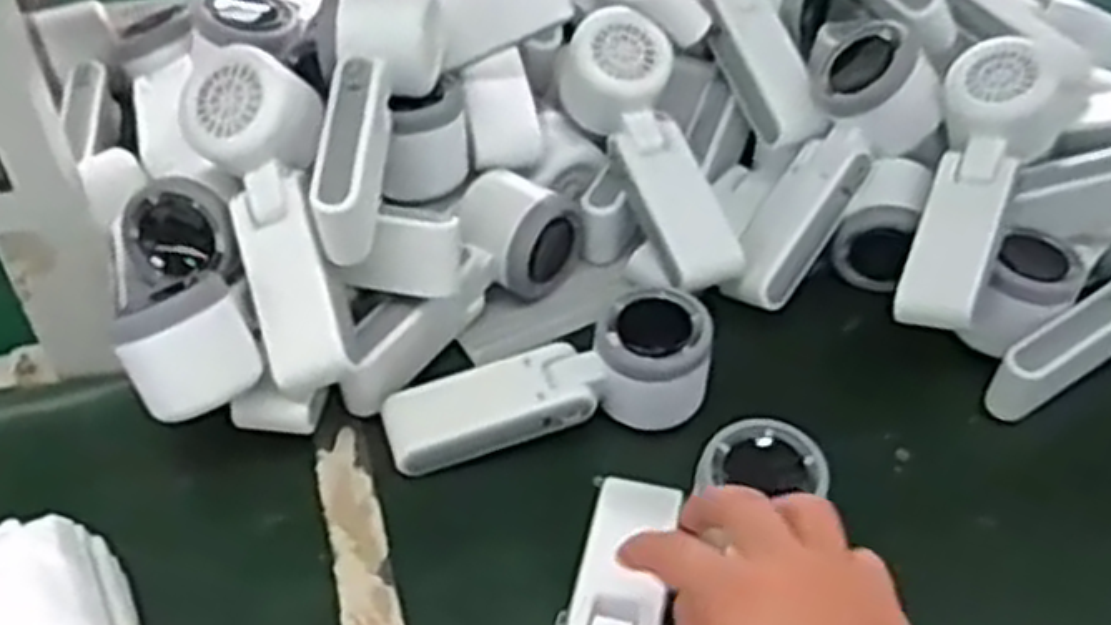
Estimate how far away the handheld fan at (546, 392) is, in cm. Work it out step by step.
Edge pixels: (381, 411), (713, 348)
True size ≈ 16.9 cm
Apparent size = sqrt((713 - 381)^2 + (411 - 348)^2) = 338 px
Focal length ≈ 1180 px
Distance from the camera = focal length * true size / apparent size = 1180 * 16.9 / 338 = 59.0 cm
